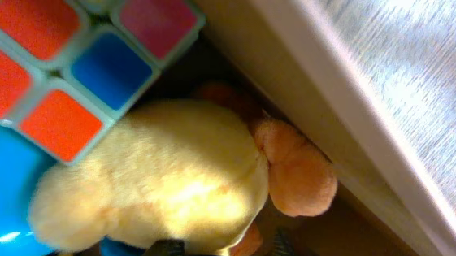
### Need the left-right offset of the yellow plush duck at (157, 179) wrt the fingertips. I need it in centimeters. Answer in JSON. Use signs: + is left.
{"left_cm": 2.1}

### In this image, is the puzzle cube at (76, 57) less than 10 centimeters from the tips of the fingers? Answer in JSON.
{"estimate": true}

